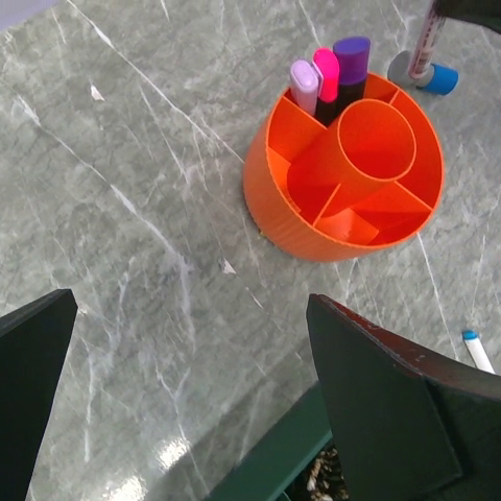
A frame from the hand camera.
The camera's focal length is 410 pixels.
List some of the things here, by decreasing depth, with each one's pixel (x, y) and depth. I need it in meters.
- blue cylindrical cap: [445, 79]; 0.433 m
- white whiteboard marker: [471, 339]; 0.415 m
- green box: [288, 447]; 0.310 m
- orange pen holder: [362, 184]; 0.291 m
- purple marker: [352, 54]; 0.289 m
- pink highlighter: [326, 63]; 0.284 m
- pink highlighter: [305, 85]; 0.268 m

